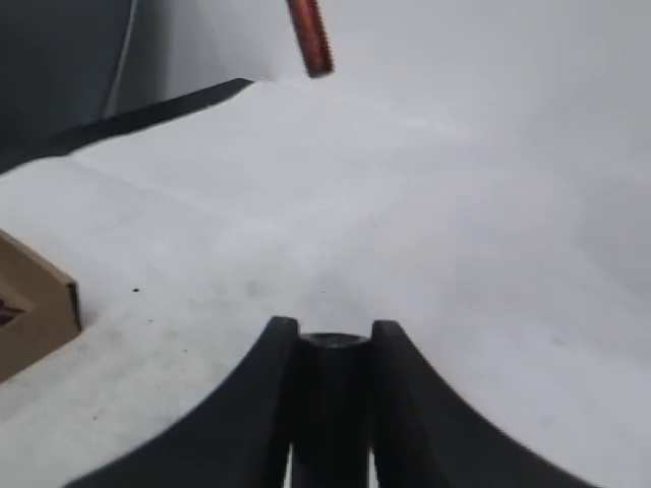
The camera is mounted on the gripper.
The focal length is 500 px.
Q: Estimate depth: the point at [448, 365].
A: 12.7 in.
Q: Camera-to-box located at [41, 305] range?
A: 11.6 in.
Q: Need depth of the dark sleeve located at [331, 342] from the camera.
A: 4.3 in.
Q: Find the depth of the point at [361, 384].
A: 4.2 in.
Q: Depth check: is the point at [488, 65] in front of the point at [535, 409] from the camera's point of view? (Y/N)
A: N.
Q: Which is further off, the point at [626, 140] or the point at [316, 342]?
A: The point at [626, 140].
